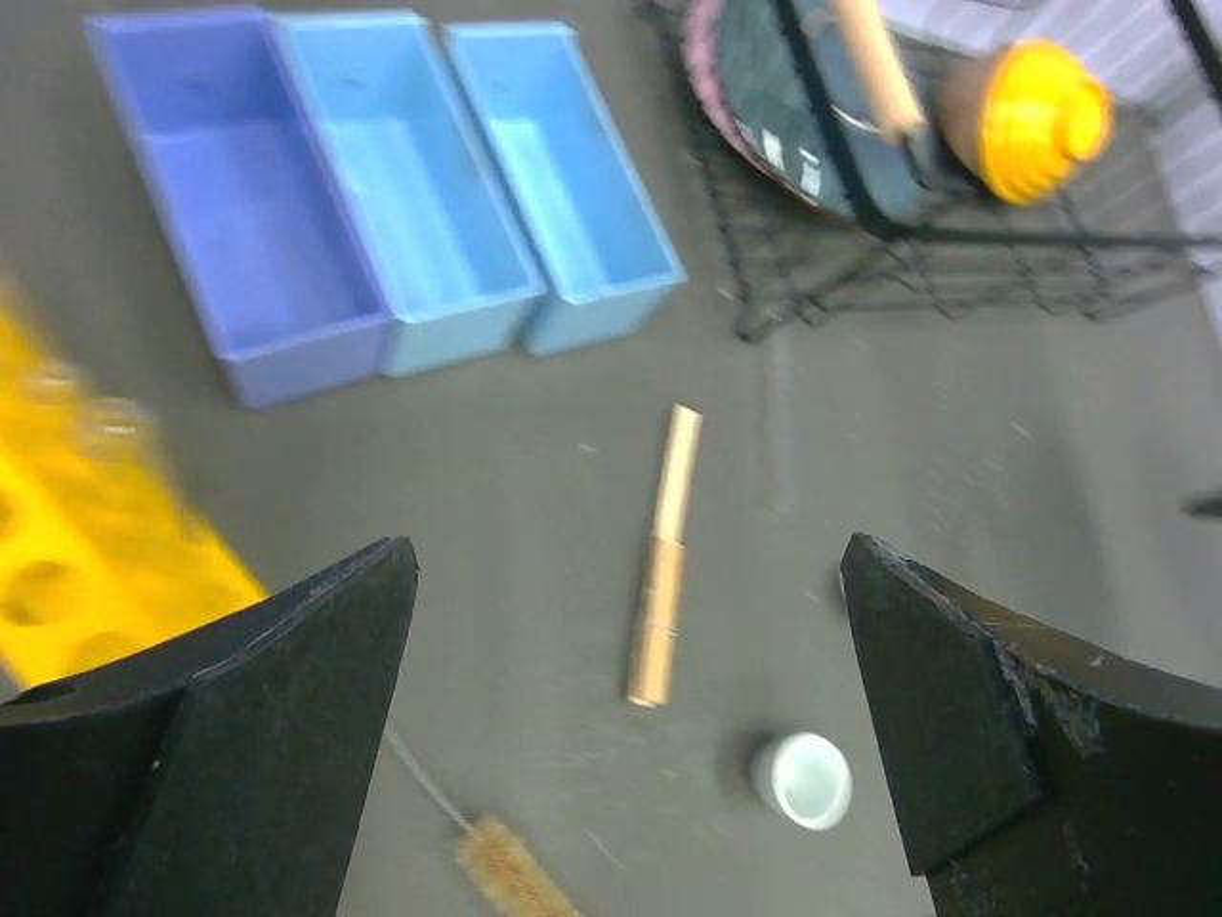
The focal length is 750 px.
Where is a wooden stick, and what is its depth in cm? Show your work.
Position in the image: (663, 577)
Edge pixels: (645, 706), (691, 412)
Span in pixels = sqrt((691 - 645)^2 + (706 - 412)^2) = 298 px
Real span ≈ 17.6 cm
Depth = focal length * real span / span in pixels = 750 * 17.6 / 298 = 44.3 cm
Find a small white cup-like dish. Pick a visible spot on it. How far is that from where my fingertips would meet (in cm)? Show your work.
Where the fingertips would meet: pixel (625, 556), depth ≈ 14.9 cm
Small white cup-like dish: pixel (799, 774), depth ≈ 40.0 cm
Ahead = object depth - fingertip depth = 40.0 - 14.9 = 25.1 cm
Right of the fingertips ≈ 9.5 cm
Down from the fingertips ≈ 15.1 cm
Total distance = sqrt(ahead^2 + right^2 + down^2) = sqrt(25.1^2 + 9.5^2 + 15.1^2) = 30.8 cm
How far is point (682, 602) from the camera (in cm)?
43.2
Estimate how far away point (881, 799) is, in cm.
44.5
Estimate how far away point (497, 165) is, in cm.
39.2
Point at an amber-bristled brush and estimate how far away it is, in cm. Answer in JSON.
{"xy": [493, 854], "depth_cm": 33.9}
